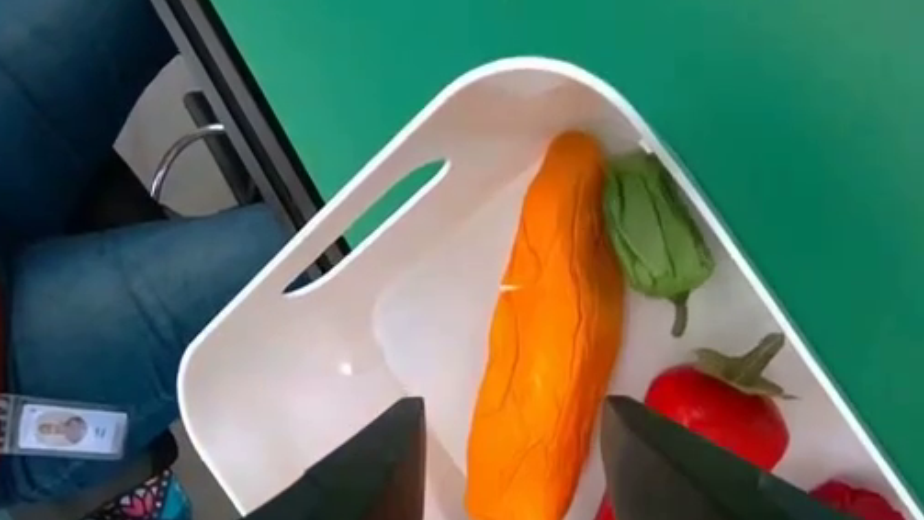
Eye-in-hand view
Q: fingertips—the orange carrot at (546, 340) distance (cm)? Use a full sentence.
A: The straight-line distance between the gripper tips and the orange carrot at (546, 340) is 6.1 centimeters.
